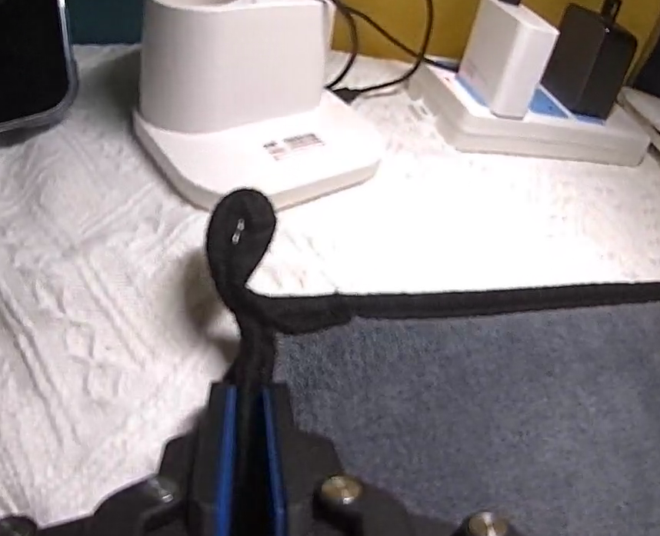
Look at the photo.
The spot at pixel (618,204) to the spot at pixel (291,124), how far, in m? I'd say 0.213 m.
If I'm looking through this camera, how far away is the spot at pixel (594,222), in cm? I'd say 24.0 cm.
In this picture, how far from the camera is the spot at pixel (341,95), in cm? Roughly 25.6 cm from the viewpoint.
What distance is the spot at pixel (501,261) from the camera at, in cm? Around 19.8 cm.
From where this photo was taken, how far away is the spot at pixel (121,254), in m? I'd estimate 0.156 m.
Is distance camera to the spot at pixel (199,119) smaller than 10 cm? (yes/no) No.
